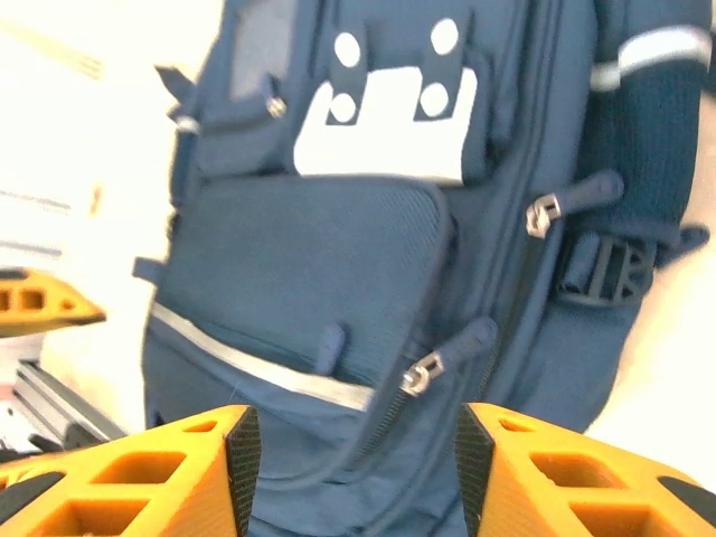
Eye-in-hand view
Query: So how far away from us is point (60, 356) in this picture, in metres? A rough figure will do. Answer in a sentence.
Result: The distance between the lens and point (60, 356) is 0.60 metres.
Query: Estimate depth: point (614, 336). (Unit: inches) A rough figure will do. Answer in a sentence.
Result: Point (614, 336) sits 7 inches from the camera.
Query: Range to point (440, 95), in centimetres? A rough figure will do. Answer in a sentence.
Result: In this image, the depth of point (440, 95) is roughly 22 centimetres.
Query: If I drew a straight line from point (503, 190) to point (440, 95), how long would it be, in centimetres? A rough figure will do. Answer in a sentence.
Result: Measured point to point, point (503, 190) and point (440, 95) are 6 centimetres apart.
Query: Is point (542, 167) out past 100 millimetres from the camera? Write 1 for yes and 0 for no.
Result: 1
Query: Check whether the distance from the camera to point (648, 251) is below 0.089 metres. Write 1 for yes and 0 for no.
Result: 0
